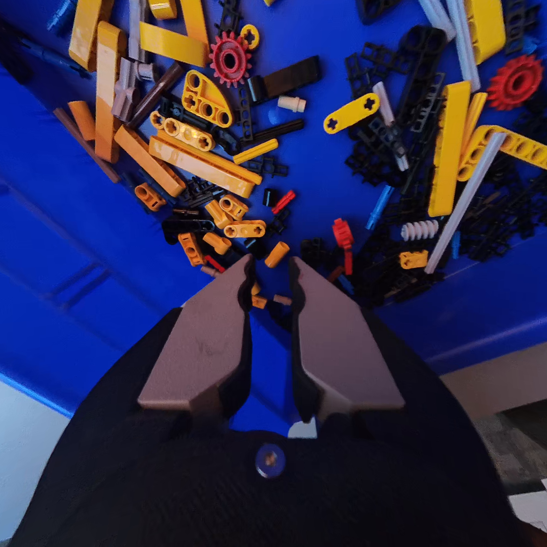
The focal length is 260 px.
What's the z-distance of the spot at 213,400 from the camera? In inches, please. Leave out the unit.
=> 2.6
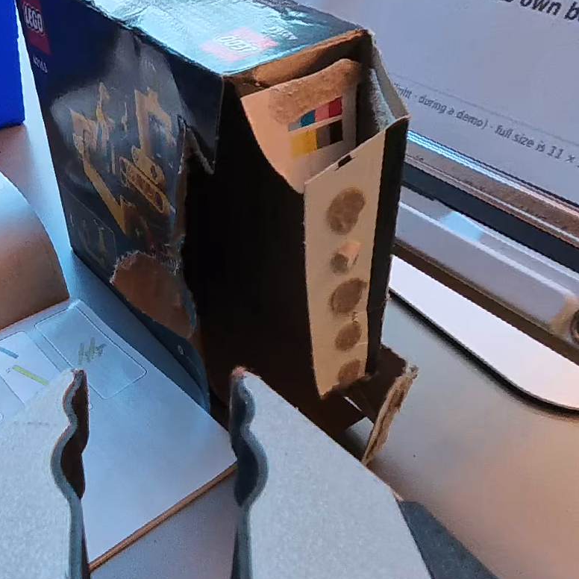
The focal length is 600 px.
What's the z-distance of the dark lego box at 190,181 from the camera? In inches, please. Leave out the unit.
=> 7.1
